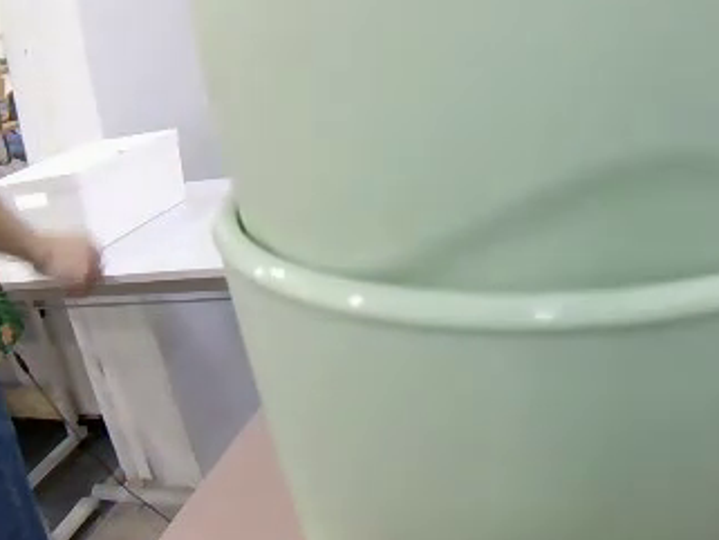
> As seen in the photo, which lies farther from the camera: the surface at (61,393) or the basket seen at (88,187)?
the surface at (61,393)
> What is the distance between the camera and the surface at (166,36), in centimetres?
221.7 centimetres
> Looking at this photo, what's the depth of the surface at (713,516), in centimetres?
7.1 centimetres
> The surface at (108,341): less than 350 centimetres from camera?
yep
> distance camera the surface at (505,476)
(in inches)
2.8 inches
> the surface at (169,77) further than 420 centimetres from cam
nope
